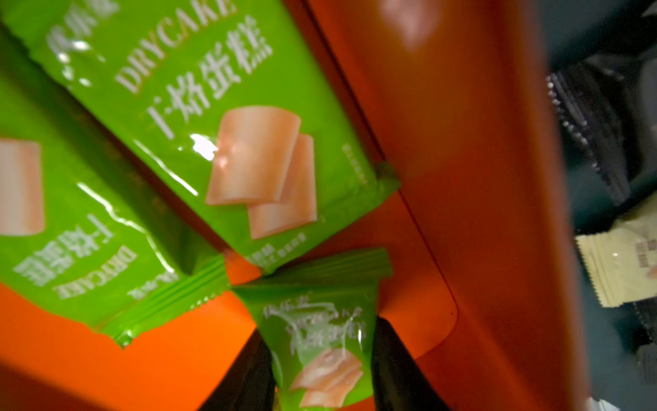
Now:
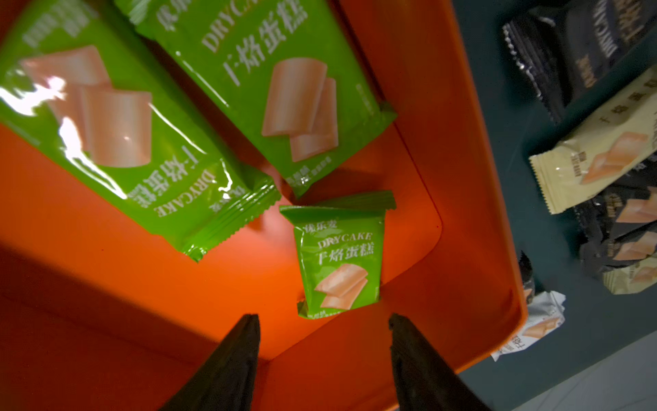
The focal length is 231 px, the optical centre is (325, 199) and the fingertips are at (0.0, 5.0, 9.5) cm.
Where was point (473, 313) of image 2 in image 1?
out of view
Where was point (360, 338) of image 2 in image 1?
out of view
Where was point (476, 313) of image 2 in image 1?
out of view
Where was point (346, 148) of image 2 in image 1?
[328, 224]
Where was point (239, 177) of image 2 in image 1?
[172, 258]
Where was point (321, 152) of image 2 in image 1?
[291, 227]
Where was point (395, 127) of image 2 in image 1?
[398, 194]
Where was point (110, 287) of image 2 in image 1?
[15, 363]
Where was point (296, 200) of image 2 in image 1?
[257, 281]
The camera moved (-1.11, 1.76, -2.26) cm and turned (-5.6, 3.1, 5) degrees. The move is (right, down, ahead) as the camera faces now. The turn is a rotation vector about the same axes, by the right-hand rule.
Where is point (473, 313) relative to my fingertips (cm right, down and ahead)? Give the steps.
Match in image 1: out of view, so can't triangulate
Depth ≈ 10.0 cm
Right of the camera ≈ 6.4 cm
Down from the camera ≈ 4.6 cm
From the fingertips = (right, down, depth) - fingertips = (6.4, 4.6, 10.0) - (0.0, 5.0, 9.5) = (6.4, -0.4, 0.5) cm
Would closing now pinch that exact spot? no
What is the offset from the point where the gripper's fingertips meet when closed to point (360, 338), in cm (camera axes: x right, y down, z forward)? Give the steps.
Match in image 1: out of view, so can't triangulate
Depth ≈ 13.2 cm
Right of the camera ≈ 2.0 cm
Down from the camera ≈ 7.4 cm
From the fingertips = (right, down, depth) - fingertips = (2.0, 7.4, 13.2) - (0.0, 5.0, 9.5) = (2.0, 2.4, 3.7) cm
Would closing now pinch that exact spot? no
